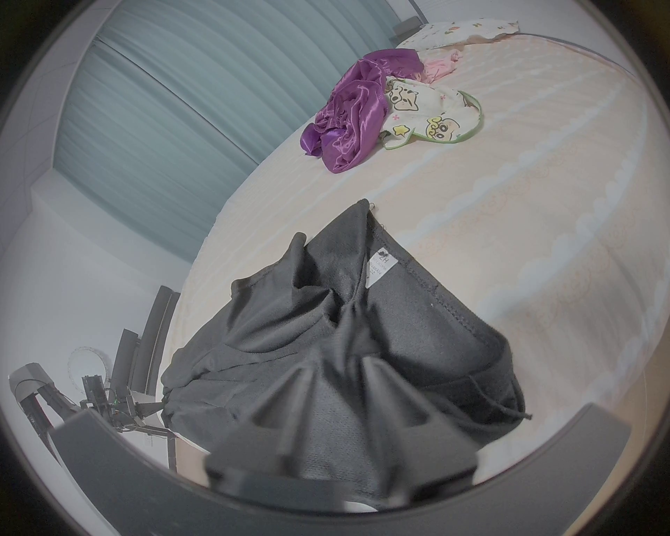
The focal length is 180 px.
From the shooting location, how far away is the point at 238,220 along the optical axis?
540 mm

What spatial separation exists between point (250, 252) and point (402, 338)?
30.6 cm

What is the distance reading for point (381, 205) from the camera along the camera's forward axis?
0.169 meters

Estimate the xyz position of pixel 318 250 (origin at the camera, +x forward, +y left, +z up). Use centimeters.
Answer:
(17.8, 1.6, 1.7)

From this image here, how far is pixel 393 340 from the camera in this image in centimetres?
10.2

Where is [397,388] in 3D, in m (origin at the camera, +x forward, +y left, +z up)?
(0.062, -0.025, -0.049)

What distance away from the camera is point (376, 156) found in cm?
21.8

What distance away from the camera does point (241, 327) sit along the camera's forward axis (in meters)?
0.170

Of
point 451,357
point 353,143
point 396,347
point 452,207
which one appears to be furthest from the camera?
point 353,143

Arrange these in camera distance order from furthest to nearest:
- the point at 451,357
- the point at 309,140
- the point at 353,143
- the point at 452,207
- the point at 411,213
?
the point at 309,140, the point at 353,143, the point at 411,213, the point at 452,207, the point at 451,357

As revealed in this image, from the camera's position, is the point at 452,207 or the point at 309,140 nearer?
the point at 452,207

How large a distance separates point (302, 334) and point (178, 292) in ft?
8.006

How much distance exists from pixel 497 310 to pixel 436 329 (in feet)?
0.118

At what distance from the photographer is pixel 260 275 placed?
22.4cm

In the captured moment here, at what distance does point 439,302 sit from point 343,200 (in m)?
0.164

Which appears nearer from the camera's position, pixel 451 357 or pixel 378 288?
pixel 451 357

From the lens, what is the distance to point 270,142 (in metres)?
1.270

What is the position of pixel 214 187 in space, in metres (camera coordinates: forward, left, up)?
(1.446, 1.146, 0.767)

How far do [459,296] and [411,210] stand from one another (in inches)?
3.30

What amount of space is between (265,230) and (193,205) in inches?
73.27

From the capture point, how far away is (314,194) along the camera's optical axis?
0.273 meters

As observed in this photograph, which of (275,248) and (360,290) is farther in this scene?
(275,248)

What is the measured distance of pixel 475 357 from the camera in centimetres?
6.9
